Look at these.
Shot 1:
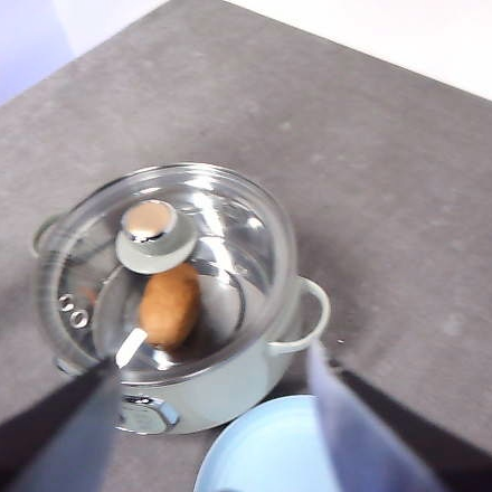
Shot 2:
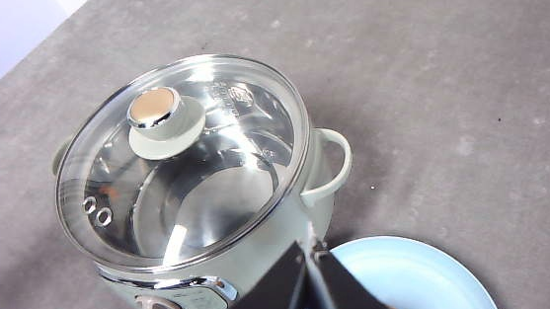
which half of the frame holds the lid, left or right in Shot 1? left
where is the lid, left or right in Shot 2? left
